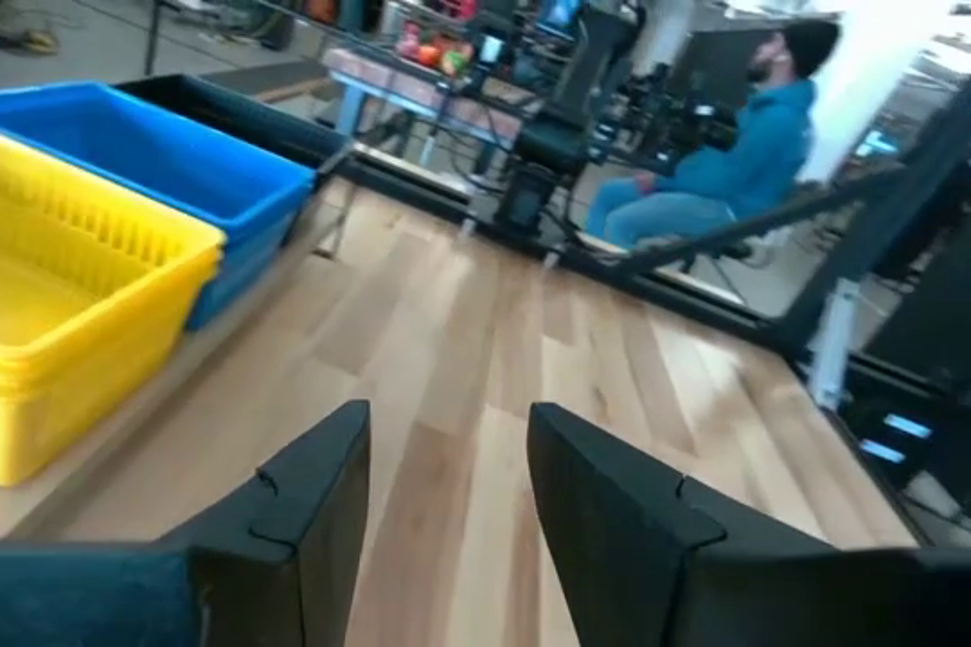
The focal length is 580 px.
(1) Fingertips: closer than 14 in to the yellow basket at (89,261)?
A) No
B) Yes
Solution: B
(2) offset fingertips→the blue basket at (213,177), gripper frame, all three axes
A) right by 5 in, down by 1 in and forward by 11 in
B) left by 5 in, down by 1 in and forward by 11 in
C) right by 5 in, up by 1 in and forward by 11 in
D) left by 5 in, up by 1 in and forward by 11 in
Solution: D
